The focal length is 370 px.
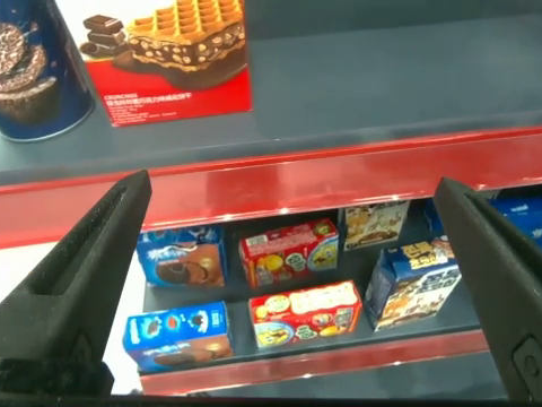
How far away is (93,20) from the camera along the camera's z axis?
18.2 cm

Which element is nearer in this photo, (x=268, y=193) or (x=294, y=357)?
(x=268, y=193)

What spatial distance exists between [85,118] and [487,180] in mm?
263

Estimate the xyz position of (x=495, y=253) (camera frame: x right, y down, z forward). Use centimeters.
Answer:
(5.7, 1.3, 9.4)

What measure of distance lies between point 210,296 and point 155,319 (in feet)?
0.371

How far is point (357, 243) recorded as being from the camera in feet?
1.889

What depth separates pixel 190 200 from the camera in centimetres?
21.8

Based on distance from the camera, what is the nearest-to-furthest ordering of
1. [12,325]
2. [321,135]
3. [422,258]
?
[12,325], [321,135], [422,258]

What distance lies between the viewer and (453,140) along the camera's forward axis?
22.5 centimetres

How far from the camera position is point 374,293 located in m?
0.474

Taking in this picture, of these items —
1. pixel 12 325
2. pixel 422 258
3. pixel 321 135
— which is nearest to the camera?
pixel 12 325

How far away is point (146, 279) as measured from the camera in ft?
1.804

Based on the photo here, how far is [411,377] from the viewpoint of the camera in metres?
0.511

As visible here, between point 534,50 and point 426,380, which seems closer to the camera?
point 534,50

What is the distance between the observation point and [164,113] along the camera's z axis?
228 millimetres

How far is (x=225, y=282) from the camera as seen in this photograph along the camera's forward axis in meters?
0.555

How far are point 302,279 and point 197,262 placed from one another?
0.158 m

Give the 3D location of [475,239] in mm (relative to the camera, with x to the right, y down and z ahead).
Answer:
(57, 10, 103)

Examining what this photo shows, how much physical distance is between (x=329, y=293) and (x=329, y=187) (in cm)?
26.9

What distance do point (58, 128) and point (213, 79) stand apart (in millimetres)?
102

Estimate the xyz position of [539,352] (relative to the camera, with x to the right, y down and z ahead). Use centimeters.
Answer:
(5.7, 3.2, 7.9)

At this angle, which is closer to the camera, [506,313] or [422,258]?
[506,313]

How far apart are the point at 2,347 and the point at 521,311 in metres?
0.108
